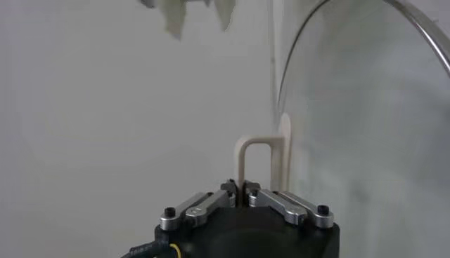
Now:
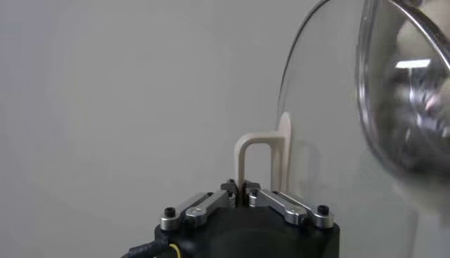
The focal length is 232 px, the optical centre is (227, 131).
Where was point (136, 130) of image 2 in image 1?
out of view
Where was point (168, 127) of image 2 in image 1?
[15, 71]
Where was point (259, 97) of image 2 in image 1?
[111, 26]
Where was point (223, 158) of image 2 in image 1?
[85, 98]
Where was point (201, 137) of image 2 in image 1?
[56, 77]
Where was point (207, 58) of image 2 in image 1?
out of view
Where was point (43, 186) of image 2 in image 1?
out of view
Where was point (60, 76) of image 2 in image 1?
out of view
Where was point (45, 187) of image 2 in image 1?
out of view
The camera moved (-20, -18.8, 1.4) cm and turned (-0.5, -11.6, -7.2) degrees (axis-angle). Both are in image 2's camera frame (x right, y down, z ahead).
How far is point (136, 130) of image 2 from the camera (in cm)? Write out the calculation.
Same point in image 1: out of view, so can't triangulate
Depth ≈ 61.7 cm
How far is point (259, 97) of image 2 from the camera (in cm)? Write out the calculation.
Same point in image 1: (111, 26)
Lens distortion: small
With the camera's turn undone = (111, 26) rotated by (0.5, 11.6, 7.2) degrees = (177, 21)
Disparity in x = 177 − 259 = -82 px
Pixels from centre = 177 − 227 = -50 px
Depth = (focal length × move right − pixels from centre × move ahead) / disparity = (232 × (-20) − (-50) × 1.4) / (-82) = (-4640 − (-70)) / (-82) = -4570 / (-82) = 55.7 cm
